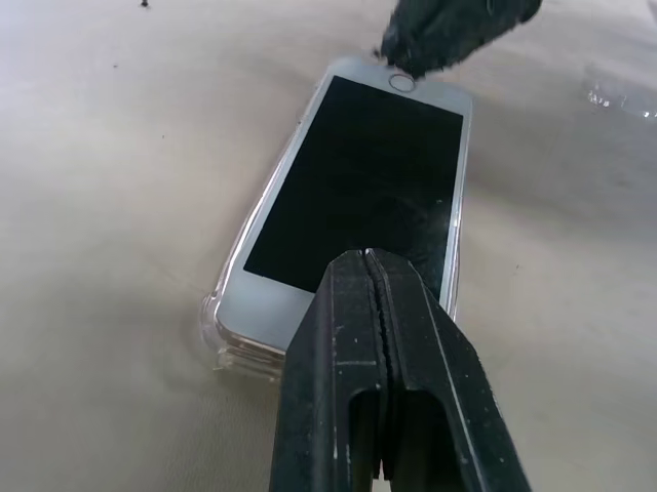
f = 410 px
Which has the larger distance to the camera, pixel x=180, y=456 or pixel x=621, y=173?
pixel x=621, y=173
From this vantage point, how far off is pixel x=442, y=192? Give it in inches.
5.1
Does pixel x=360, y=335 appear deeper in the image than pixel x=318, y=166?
no
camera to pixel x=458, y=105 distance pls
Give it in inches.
6.2
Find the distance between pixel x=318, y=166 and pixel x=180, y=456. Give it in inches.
3.5
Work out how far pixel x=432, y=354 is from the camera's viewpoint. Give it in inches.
2.4
